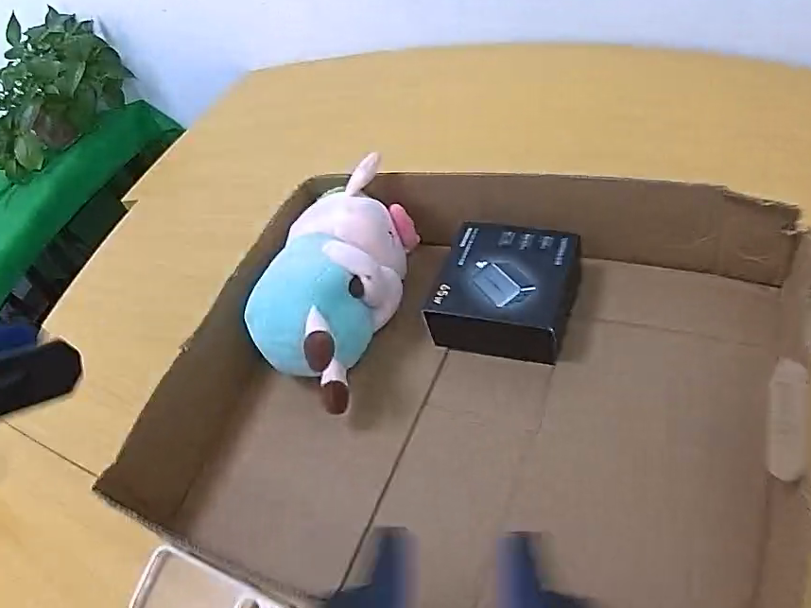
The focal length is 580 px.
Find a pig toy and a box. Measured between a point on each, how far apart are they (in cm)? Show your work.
Pig toy: at (329, 295), depth ≈ 37.6 cm
Box: at (792, 418), depth ≈ 26.5 cm
Offset in the image plane ≈ 27.0 cm
Depth offset = 37.6 − 26.5 = 11.1 cm
Straight-line distance = √(offset in the image plane² + depth offset²) = √(27.0² + 11.1²) = 29.2 cm
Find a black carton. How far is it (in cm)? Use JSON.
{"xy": [504, 290], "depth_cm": 39.3}
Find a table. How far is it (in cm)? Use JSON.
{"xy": [641, 115], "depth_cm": 56.1}
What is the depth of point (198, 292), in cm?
55.7
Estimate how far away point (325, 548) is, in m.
0.360
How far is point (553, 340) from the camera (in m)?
0.378
